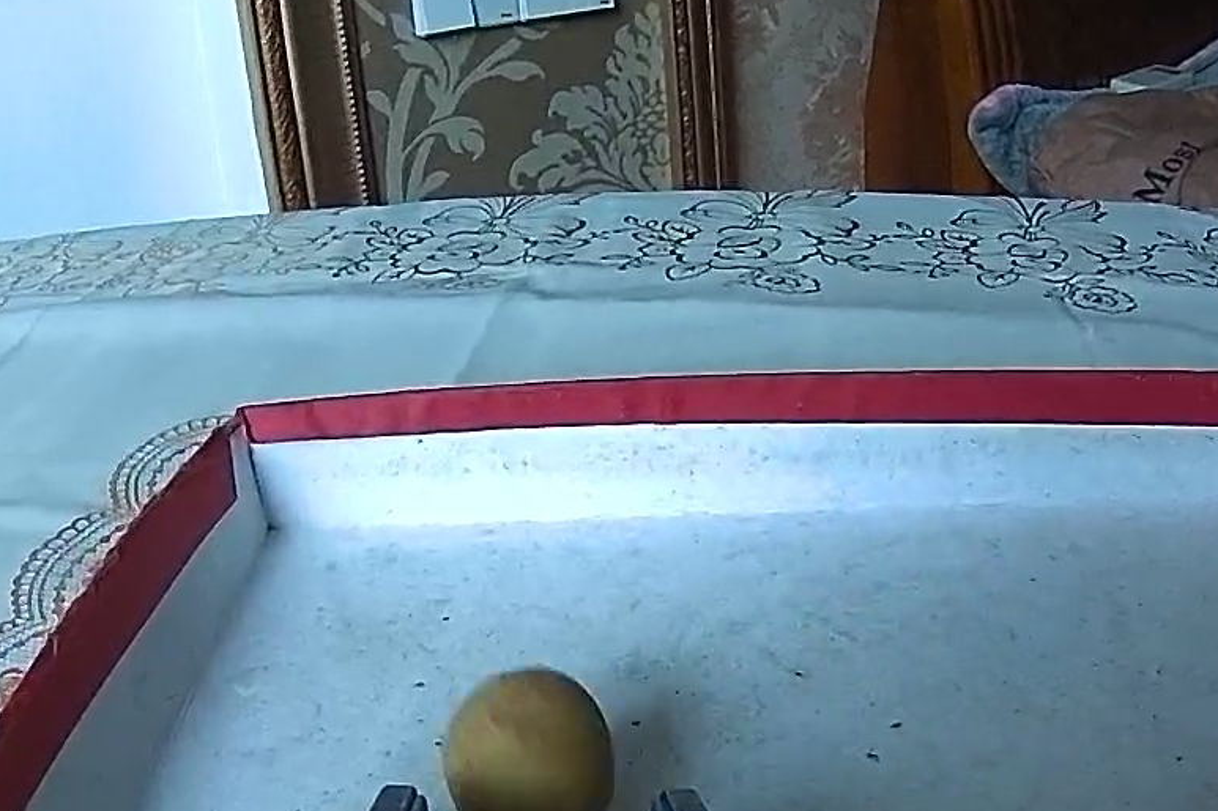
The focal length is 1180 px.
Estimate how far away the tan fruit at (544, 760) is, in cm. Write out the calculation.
Physical span ≈ 2.5 cm
Edge pixels: (441, 760), (613, 760)
Span in the image = 613 − 441 = 172 px
Distance = focal length × physical span ÷ span in the image = 1180 × 2.5 ÷ 172 = 17.2 cm
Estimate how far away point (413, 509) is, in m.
0.29
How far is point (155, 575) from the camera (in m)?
0.24
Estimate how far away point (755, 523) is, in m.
0.28
